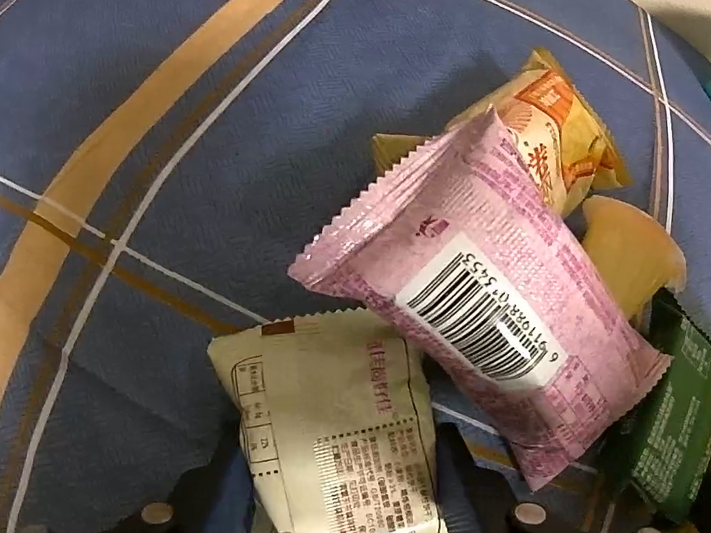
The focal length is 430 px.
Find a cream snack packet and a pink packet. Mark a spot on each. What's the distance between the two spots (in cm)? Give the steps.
Cream snack packet: pixel (341, 458), depth ≈ 10.4 cm
Pink packet: pixel (480, 305), depth ≈ 8.7 cm
Offset in the image plane ≈ 4.8 cm
Depth offset = 10.4 - 8.7 = 1.7 cm
Distance = √(offset in the image plane² + depth offset²) = √(4.8² + 1.7²) = 5.1 cm
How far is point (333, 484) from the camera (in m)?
0.10
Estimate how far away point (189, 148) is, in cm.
14.4
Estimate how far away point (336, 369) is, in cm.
11.1
